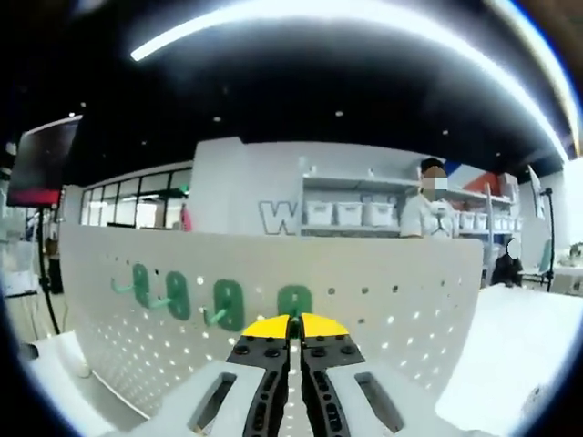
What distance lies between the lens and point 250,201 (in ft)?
9.032

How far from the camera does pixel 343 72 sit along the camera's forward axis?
149.3cm

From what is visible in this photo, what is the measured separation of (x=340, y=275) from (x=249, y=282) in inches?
2.65

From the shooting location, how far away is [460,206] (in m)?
2.316

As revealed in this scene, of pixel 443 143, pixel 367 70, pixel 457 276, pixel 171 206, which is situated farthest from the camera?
pixel 171 206

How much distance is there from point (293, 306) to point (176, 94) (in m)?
2.657

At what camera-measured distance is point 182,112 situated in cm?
196.5

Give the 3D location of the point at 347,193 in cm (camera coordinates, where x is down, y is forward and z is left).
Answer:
(-44.5, 260.6, -73.0)

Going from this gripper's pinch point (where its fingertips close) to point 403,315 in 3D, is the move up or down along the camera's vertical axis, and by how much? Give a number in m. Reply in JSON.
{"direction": "down", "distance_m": 0.019}

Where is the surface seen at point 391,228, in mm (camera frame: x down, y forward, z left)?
(40, 1968, -1070)

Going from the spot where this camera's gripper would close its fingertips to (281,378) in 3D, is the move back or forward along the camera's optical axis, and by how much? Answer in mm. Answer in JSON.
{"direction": "back", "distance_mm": 76}

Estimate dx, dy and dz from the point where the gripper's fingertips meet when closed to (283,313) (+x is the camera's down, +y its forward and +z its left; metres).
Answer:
(0.011, 0.006, 0.020)

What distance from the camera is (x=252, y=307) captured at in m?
0.136

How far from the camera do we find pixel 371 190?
250.6cm

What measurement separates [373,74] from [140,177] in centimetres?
493.2

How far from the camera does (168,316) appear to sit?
13.9cm

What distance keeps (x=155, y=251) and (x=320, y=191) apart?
100.15 inches

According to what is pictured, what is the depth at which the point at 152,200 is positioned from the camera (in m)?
3.366

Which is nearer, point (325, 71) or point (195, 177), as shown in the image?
point (325, 71)

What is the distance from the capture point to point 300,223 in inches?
80.41

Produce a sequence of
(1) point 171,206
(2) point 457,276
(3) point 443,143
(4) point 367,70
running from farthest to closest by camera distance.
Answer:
1. (1) point 171,206
2. (3) point 443,143
3. (4) point 367,70
4. (2) point 457,276

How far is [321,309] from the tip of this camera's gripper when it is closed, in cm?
1.2

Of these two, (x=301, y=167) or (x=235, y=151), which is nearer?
(x=301, y=167)

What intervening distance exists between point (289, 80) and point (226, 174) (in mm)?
1589

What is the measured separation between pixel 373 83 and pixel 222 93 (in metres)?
1.726

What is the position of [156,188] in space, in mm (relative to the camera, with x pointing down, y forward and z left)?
(-797, 3376, 3032)

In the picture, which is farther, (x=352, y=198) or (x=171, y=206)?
(x=171, y=206)
